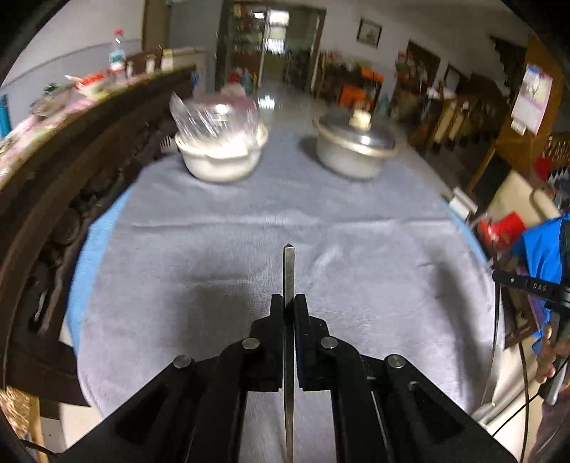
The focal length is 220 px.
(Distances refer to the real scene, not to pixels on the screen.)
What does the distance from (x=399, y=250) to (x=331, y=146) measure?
259 mm

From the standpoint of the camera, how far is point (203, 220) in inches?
13.03

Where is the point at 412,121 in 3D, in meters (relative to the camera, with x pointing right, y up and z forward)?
(2.542, 2.443, 3.297)

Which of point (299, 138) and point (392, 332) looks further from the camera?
point (299, 138)

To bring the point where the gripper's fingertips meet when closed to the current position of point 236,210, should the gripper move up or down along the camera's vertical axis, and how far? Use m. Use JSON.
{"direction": "up", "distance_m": 0.092}

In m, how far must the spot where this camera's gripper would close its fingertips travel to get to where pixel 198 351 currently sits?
0.15

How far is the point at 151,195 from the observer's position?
0.35 m

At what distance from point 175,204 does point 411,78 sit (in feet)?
17.07

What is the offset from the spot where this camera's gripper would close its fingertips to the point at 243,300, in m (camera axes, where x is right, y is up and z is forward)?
(-0.049, -0.034, 0.129)

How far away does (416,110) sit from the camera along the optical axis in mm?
3084

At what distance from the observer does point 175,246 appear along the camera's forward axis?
0.29 meters

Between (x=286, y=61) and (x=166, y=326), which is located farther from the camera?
(x=286, y=61)

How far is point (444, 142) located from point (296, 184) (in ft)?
10.66

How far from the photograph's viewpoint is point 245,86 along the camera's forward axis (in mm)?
3095

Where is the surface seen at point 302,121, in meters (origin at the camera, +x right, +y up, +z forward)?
(0.227, 1.484, 2.351)

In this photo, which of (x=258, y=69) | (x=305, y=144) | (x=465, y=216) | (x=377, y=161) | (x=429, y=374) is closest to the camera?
(x=429, y=374)

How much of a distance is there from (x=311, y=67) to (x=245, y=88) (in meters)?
1.42

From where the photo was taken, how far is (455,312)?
28.2 cm

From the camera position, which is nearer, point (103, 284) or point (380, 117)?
point (103, 284)

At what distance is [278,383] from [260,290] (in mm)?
210

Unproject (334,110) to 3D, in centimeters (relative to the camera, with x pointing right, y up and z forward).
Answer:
(82.6, 219.7, 302.8)

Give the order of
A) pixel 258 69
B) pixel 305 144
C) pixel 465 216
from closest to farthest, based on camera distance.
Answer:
pixel 305 144 → pixel 465 216 → pixel 258 69

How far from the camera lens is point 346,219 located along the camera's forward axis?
1.250 feet

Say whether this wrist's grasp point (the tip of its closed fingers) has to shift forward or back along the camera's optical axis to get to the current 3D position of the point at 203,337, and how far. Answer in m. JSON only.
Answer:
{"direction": "forward", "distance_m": 0.091}

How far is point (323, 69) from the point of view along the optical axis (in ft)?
10.09

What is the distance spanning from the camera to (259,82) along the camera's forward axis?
136.54 inches

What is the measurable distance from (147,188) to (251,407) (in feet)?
1.35
